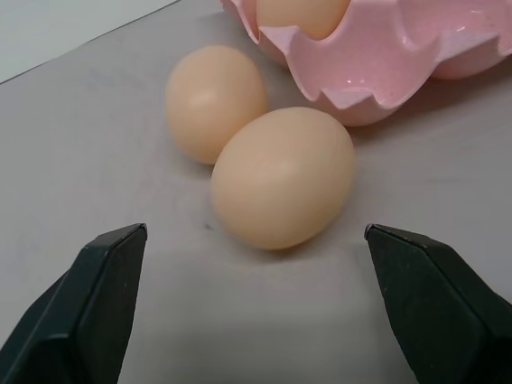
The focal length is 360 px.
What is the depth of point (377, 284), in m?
0.101
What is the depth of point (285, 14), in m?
0.134
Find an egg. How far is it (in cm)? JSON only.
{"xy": [282, 181], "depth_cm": 9.1}
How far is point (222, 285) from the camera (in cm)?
10.8
